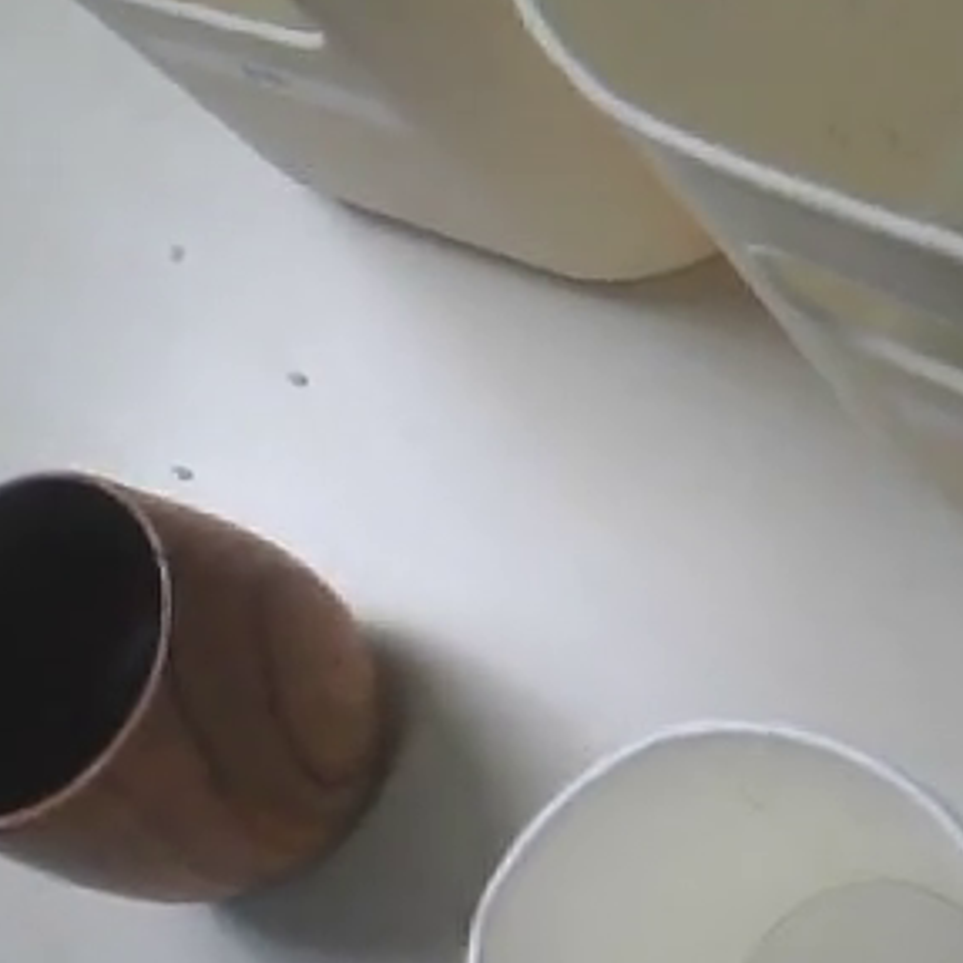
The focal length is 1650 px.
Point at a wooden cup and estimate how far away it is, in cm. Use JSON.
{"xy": [38, 739], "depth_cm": 33.0}
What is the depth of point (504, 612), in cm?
34.2
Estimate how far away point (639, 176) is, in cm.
30.4
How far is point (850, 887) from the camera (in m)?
0.296
